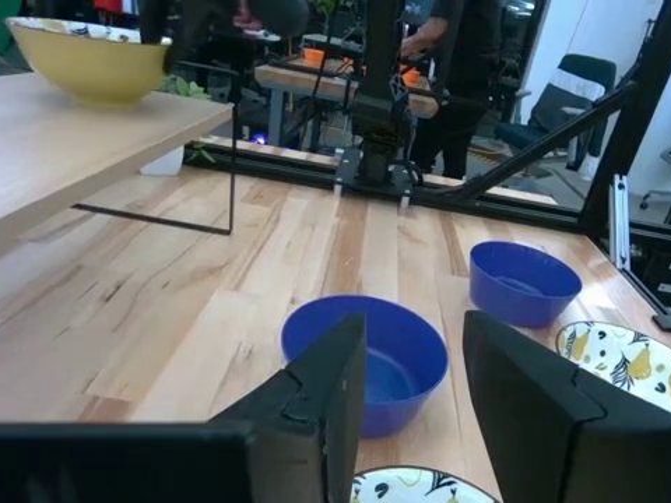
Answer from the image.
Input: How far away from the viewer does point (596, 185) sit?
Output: approx. 700 mm
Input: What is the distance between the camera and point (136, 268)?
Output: approx. 471 mm
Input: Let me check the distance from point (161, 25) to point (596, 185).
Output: approx. 654 mm
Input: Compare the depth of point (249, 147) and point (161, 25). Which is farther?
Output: point (249, 147)
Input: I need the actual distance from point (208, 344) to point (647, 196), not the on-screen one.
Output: approx. 4047 mm
